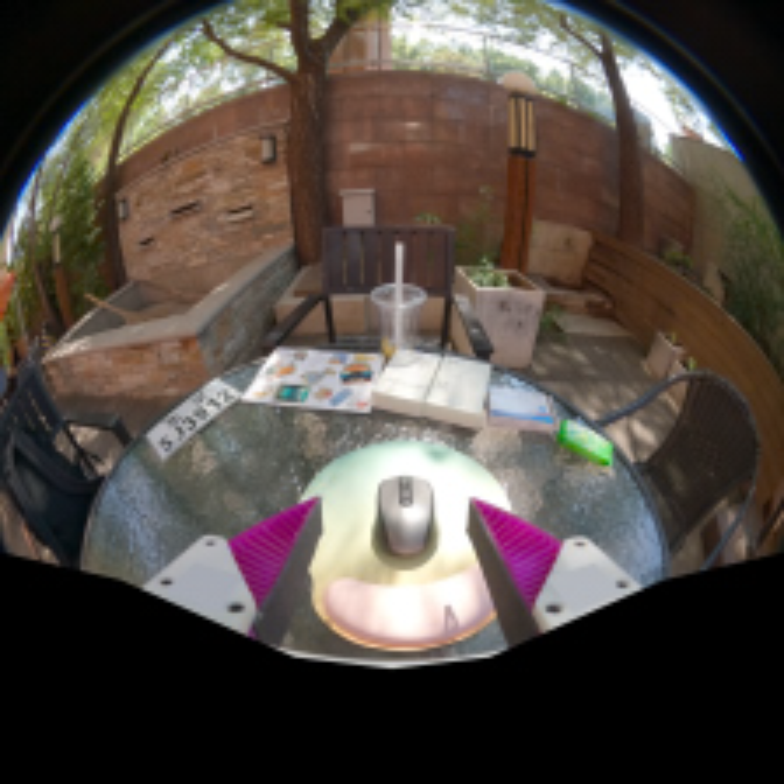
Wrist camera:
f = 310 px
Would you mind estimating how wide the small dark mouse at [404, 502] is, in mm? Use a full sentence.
The width of the small dark mouse at [404, 502] is 48 millimetres.
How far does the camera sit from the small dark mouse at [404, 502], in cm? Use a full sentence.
The small dark mouse at [404, 502] sits 27 centimetres from the camera.
